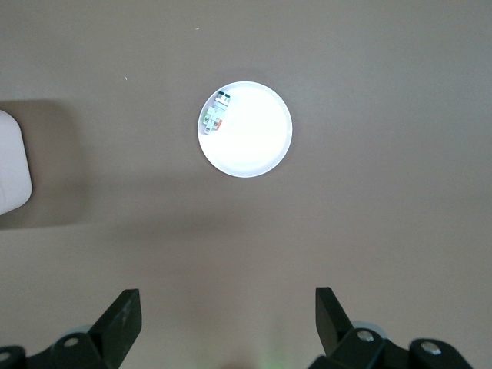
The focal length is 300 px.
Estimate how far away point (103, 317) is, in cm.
11.9
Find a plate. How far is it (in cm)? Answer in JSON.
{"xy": [250, 142], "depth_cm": 59.8}
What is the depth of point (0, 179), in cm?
50.4
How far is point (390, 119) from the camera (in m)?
0.60
